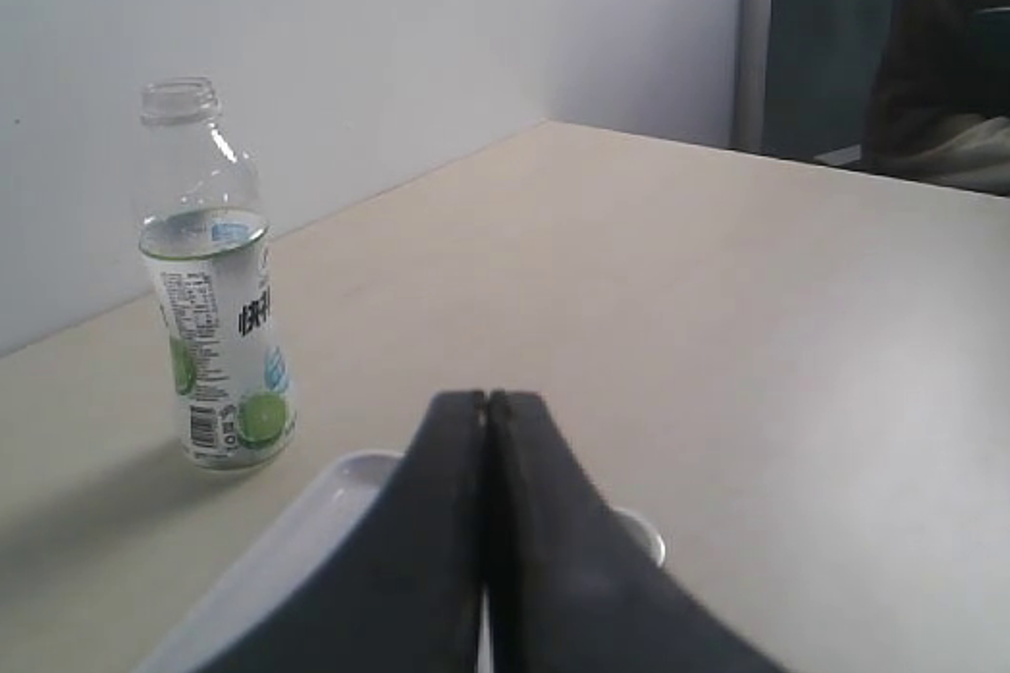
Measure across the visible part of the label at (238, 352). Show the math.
Physical size ≈ 5.9 cm
Opposite edges: (172, 364), (279, 346)
Size in the image = √((279 − 172)² + (364 − 346)²) = 109 px
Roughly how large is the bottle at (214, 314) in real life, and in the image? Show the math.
Physical size ≈ 22.3 cm
Opposite edges: (180, 80), (237, 467)
Size in the image = √((237 − 180)² + (467 − 80)²) = 391 px
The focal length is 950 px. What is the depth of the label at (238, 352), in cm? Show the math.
Depth = focal length × physical size ÷ size in the image = 950 × 5.9 ÷ 109 = 51.4 cm
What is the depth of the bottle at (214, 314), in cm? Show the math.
Depth = focal length × physical size ÷ size in the image = 950 × 22.3 ÷ 391 = 54.2 cm
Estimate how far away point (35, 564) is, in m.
0.49
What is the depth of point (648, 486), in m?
0.52
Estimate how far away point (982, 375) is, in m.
0.61
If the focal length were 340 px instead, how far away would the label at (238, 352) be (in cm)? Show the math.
Depth = focal length × physical size ÷ size in the image = 340 × 5.9 ÷ 109 = 18.4 cm
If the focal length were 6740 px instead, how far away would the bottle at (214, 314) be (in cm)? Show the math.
Depth = focal length × physical size ÷ size in the image = 6740 × 22.3 ÷ 391 = 384.4 cm
